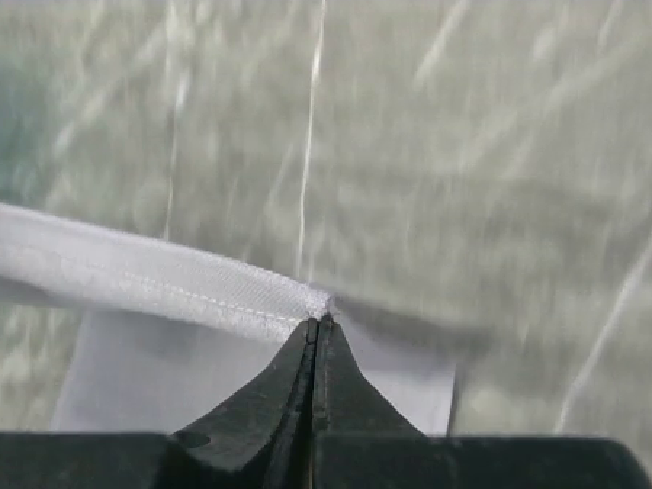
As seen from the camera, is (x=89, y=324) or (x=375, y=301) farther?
(x=89, y=324)

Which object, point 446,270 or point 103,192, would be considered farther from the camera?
point 103,192

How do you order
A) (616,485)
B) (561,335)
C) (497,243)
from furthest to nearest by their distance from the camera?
(497,243) → (561,335) → (616,485)

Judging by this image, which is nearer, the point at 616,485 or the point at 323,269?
the point at 616,485

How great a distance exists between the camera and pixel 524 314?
28.2cm

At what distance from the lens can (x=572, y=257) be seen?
27.9 centimetres

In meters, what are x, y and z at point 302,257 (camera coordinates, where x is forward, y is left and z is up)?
(0.336, 0.013, -0.008)

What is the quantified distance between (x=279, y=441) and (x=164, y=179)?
1.108ft

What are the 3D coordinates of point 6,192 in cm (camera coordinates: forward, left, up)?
(44.5, 24.6, 4.0)

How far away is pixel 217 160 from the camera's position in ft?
1.228

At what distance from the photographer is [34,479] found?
0.032 metres

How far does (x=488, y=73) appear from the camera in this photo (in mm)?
316

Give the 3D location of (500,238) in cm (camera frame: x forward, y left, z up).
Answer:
(29.4, -9.0, 0.3)

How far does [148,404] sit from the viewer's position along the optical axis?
35.6 centimetres

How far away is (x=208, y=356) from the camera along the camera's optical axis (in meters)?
0.346

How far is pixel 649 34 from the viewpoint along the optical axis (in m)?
0.287

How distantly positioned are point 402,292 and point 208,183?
149 millimetres

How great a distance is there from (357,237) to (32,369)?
25.2 cm

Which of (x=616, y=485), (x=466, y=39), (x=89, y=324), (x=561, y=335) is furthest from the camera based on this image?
(x=89, y=324)

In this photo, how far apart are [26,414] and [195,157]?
0.212 meters

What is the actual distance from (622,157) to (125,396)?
32.0 centimetres

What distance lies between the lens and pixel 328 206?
336 millimetres

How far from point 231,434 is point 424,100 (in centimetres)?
28.1
